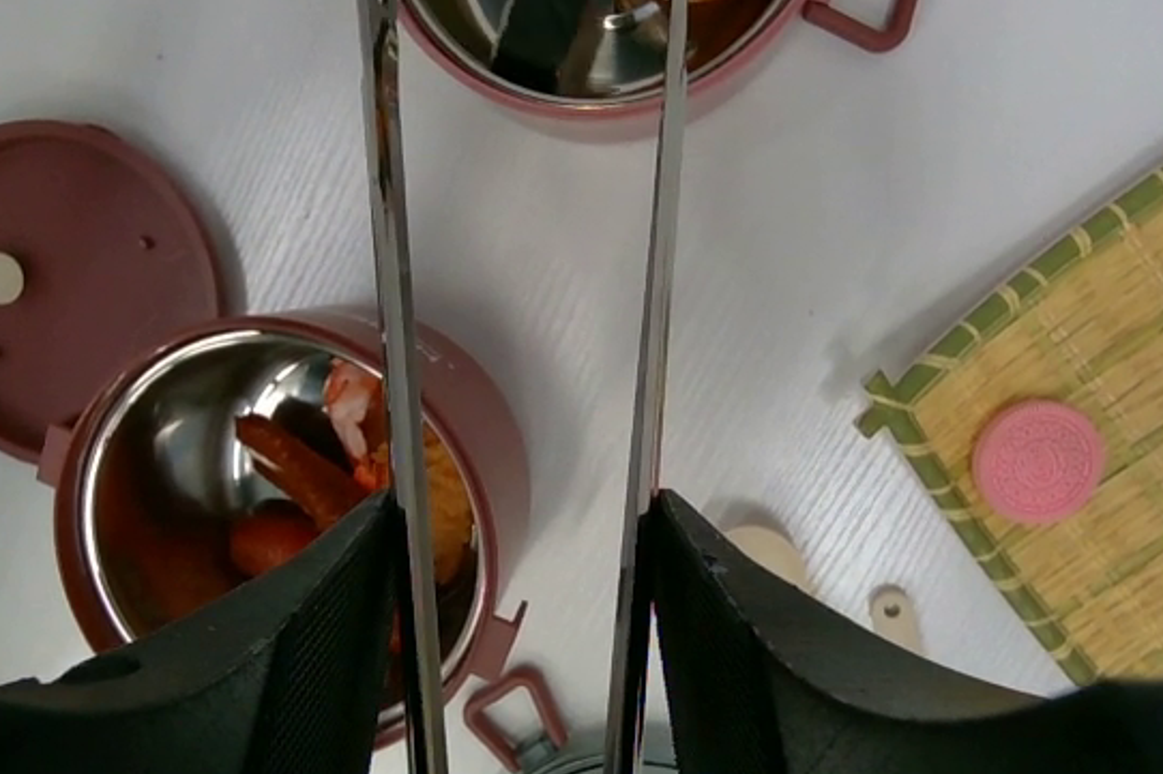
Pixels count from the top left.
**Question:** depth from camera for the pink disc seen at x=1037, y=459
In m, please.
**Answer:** around 0.293 meters

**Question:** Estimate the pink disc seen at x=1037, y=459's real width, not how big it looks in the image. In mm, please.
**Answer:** around 45 millimeters

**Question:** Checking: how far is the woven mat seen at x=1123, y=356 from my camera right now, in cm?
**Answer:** around 29.2 centimeters

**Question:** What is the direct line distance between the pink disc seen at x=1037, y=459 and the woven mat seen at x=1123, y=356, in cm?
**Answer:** around 4.7 centimeters

